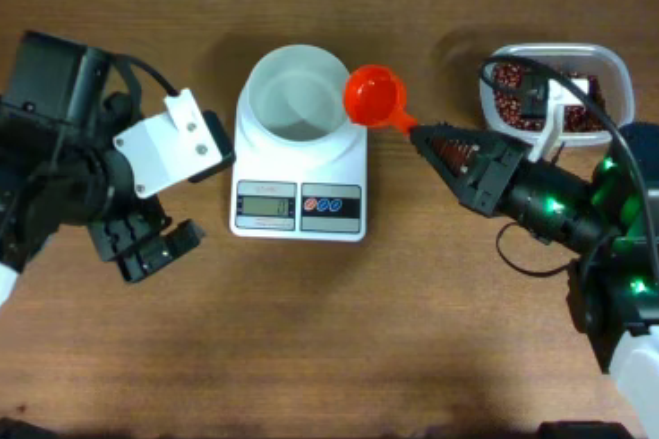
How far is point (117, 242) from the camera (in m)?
0.61
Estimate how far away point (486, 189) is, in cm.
66.3
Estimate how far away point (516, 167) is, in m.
0.65
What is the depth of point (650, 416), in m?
0.54
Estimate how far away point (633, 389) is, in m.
0.56
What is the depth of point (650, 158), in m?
0.58
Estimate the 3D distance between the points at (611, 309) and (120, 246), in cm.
35.6
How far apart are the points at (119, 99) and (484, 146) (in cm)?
30.8
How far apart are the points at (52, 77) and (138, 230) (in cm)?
15.1
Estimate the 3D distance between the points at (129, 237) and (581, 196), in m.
0.36
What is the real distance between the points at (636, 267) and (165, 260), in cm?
35.7
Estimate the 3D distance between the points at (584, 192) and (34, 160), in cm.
43.6
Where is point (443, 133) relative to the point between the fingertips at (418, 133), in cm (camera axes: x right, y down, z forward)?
1.8, 0.0, -1.8
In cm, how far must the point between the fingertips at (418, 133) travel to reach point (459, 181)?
6.3
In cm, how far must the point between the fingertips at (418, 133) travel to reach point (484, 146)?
6.8
